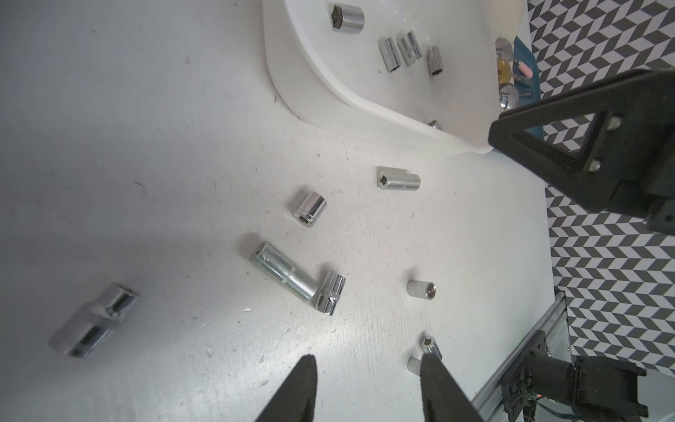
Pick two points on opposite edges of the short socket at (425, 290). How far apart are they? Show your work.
Physical size: about 2.9 cm
Endpoints: (407, 288), (436, 292)
Size in the image = sqrt((436 - 407)^2 + (292 - 288)^2) = 29 px
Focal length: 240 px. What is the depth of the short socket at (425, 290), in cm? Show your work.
Depth = focal length * physical size / size in the image = 240 * 2.9 / 29 = 24.0 cm
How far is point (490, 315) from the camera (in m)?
0.36
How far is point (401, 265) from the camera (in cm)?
25.4
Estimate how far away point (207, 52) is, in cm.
15.3
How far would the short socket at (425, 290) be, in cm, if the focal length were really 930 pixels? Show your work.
Depth = focal length * physical size / size in the image = 930 * 2.9 / 29 = 93.0 cm
